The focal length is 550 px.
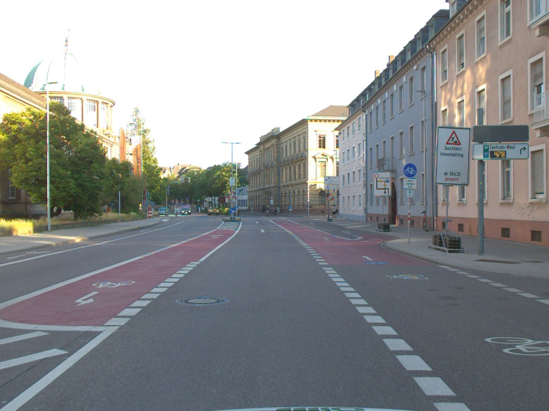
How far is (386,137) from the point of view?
4750 centimetres

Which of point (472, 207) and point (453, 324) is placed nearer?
point (453, 324)

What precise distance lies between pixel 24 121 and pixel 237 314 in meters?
35.2

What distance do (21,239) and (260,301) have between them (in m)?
21.9

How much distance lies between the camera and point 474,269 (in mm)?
13958

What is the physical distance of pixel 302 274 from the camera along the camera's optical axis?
12654 mm

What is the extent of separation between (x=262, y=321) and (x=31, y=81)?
8125 centimetres

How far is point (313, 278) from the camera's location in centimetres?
1203

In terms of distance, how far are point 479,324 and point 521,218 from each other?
57.7 ft

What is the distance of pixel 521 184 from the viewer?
22875 millimetres

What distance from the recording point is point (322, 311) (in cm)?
808

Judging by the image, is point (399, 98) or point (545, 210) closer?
point (545, 210)

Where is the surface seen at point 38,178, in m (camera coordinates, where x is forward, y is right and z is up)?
(36.66, -15.41, 1.67)

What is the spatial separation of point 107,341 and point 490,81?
950 inches

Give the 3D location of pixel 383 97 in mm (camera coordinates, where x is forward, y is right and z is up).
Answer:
(48779, 9619, 9128)

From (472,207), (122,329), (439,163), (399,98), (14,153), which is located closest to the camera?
(122,329)

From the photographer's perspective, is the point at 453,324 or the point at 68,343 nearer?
the point at 68,343

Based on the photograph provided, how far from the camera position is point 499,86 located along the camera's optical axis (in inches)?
982

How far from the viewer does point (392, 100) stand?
150ft

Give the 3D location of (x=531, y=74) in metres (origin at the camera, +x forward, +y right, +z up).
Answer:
(21.97, 10.35, 5.03)

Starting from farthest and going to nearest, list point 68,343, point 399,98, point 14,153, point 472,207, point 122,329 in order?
1. point 399,98
2. point 14,153
3. point 472,207
4. point 122,329
5. point 68,343

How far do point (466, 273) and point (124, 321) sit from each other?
27.9 ft

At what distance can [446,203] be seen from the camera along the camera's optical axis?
32491mm
